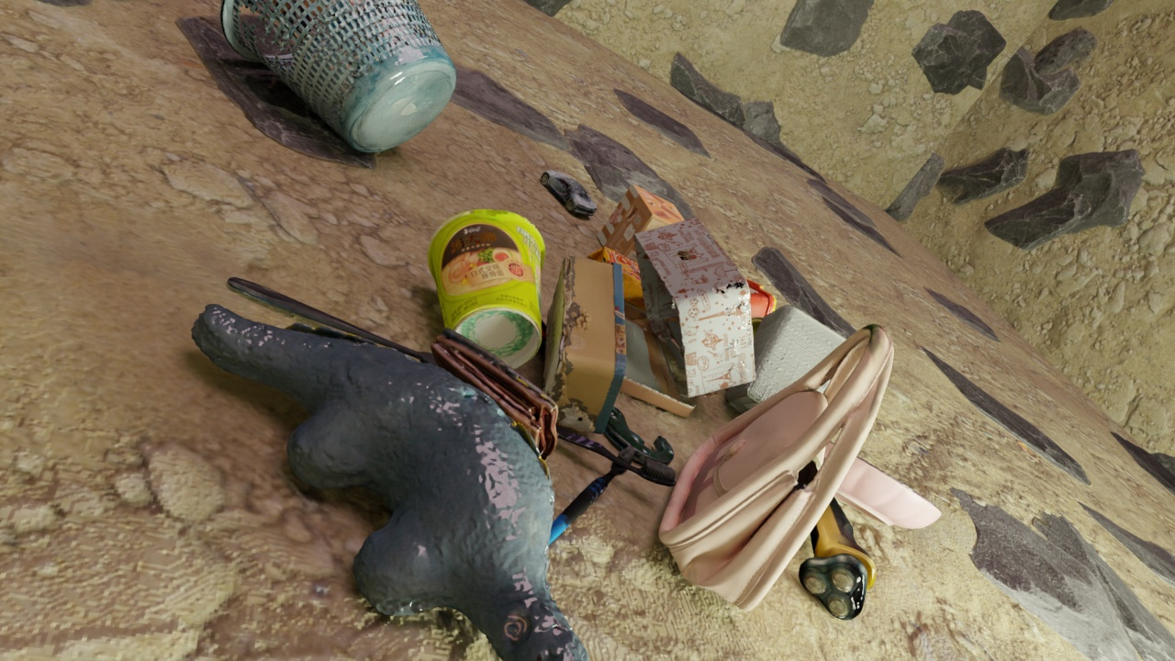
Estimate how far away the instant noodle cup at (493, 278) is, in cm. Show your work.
Edge pixels: (508, 211), (508, 365)
Physical size across the view ≈ 13.8 cm
Size in pixels = 365 - 211 = 154 px
Focal length ≈ 840 px
Distance = focal length × physical size / size in pixels = 840 × 13.8 / 154 = 75.3 cm
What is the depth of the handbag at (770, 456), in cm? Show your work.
Edge pixels: (883, 330), (686, 579)
Physical size across the view ≈ 25.6 cm
Size in pixels = √((883 - 686)² + (579 - 330)²) = 318 px
Distance = focal length × physical size / size in pixels = 840 × 25.6 / 318 = 67.6 cm
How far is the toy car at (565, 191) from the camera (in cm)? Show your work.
Edge pixels: (547, 170), (591, 216)
Physical size across the view ≈ 9.3 cm
Size in pixels = √((591 - 547)² + (216 - 170)²) = 64 px
Distance = focal length × physical size / size in pixels = 840 × 9.3 / 64 = 122.1 cm
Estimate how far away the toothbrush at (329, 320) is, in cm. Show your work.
Edge pixels: (227, 280), (434, 363)
Physical size across the view ≈ 17.6 cm
Size in pixels = √((434 - 227)² + (363 - 280)²) = 223 px
Distance = focal length × physical size / size in pixels = 840 × 17.6 / 223 = 66.3 cm
